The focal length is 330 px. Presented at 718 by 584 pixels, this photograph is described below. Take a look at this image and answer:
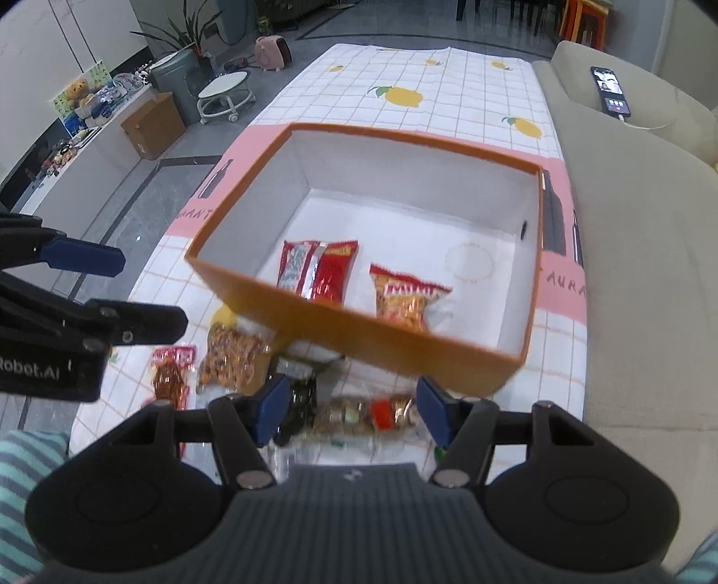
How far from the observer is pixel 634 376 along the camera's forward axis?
0.286 meters

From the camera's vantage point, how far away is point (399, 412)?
26.6cm

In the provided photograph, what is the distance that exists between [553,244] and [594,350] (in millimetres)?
142

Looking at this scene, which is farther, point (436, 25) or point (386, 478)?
point (436, 25)

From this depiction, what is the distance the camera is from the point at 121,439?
2.40 inches

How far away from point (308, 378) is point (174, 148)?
5.254ft

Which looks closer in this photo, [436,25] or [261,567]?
[261,567]

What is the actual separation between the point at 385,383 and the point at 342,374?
0.142ft

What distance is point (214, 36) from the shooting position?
176.3 centimetres

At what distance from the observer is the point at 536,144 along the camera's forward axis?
0.468 metres

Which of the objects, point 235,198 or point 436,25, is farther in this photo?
point 436,25

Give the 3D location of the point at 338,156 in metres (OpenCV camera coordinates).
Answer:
(-0.021, -0.179, 0.383)

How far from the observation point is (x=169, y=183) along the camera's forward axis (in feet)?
3.972

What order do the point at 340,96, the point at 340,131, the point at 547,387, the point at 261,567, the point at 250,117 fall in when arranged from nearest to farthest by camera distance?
the point at 261,567 < the point at 547,387 < the point at 340,131 < the point at 340,96 < the point at 250,117

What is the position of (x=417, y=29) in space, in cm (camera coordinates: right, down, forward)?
(47.7, -210.8, 192.9)

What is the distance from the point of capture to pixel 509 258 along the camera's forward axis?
365 millimetres

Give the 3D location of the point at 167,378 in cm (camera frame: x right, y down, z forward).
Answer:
(-21.4, 8.5, 33.3)

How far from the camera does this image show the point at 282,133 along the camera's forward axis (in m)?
0.354

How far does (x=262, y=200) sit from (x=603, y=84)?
33.38 inches

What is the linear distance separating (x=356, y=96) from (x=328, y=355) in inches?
21.14

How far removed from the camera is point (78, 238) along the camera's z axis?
116.2 cm

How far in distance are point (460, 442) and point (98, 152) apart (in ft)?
5.867

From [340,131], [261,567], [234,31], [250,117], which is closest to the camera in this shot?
[261,567]
